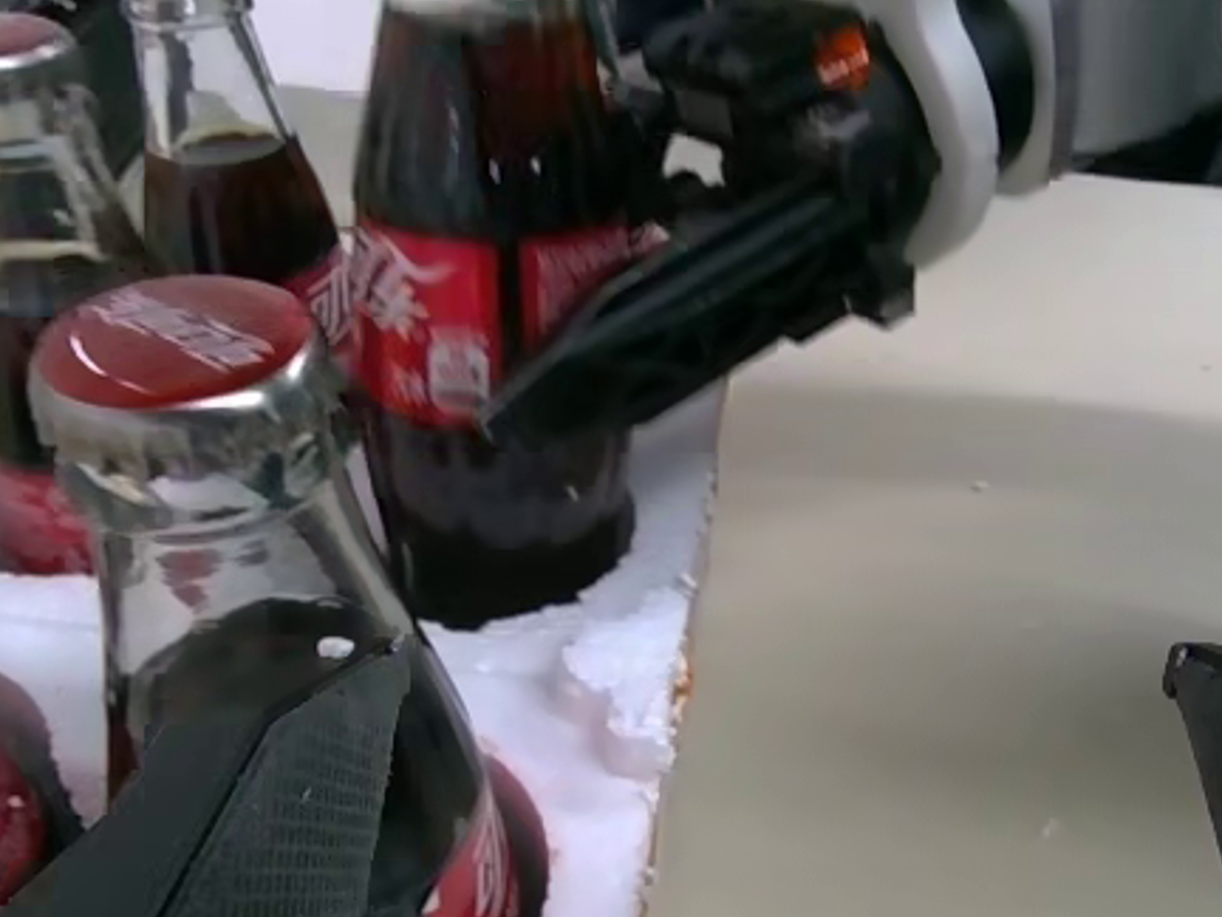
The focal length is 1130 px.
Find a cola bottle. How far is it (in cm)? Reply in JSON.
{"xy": [496, 142], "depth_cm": 18.6}
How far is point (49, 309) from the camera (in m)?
0.209
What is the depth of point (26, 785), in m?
0.178
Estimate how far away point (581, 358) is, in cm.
19.7
